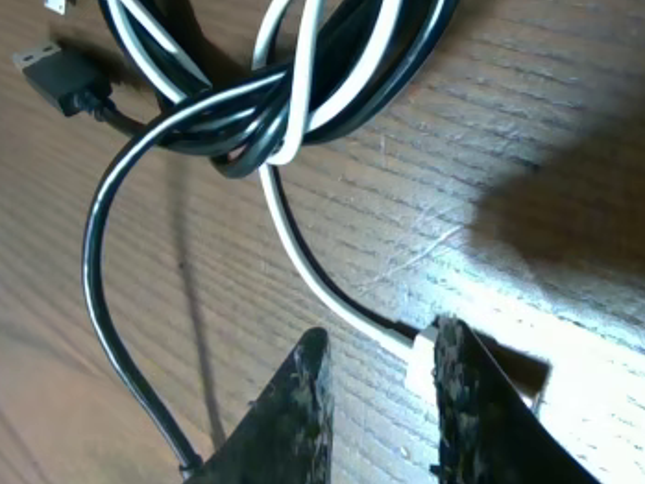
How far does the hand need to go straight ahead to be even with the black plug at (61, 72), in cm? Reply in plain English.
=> 8.3 cm or so.
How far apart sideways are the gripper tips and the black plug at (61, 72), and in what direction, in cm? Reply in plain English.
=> Roughly 8.2 cm left for the black plug at (61, 72).
